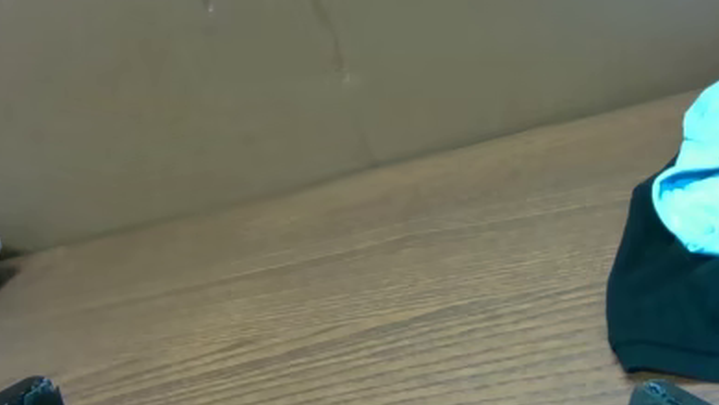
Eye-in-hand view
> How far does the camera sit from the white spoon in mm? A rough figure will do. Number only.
white spoon not visible
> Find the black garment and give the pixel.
(x=692, y=306)
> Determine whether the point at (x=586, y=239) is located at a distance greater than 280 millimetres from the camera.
yes
